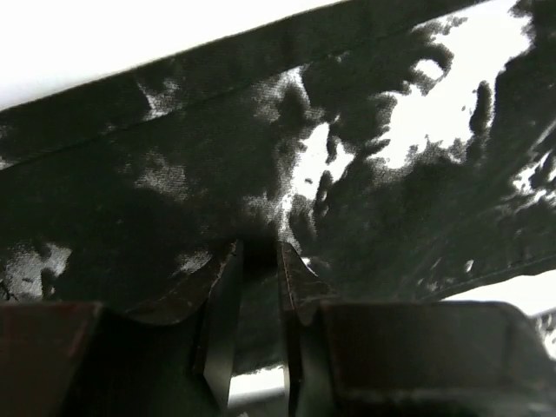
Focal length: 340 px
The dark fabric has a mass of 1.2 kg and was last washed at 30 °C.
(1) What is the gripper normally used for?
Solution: It is used to grasp and hold objects.
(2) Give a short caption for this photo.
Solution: A two-fingered gripper reaches toward wrinkled dark fabric with bright, shiny-looking patches.
(3) The spot at pixel [512, 188] and the spot at pixel [351, 84]: which of them is farther from the lens?
Solution: The spot at pixel [512, 188].
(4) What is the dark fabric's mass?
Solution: 1.2 kg
(5) How far is the point near [130, 200] from where the picture was taken? No need to be exact.
Solution: Approx. 0.13m.
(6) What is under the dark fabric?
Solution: A bright white surface
(7) how far between the point near [130, 200] and the spot at pixel [292, 307]
No need to be exact.
Solution: Approx. 0.08m.
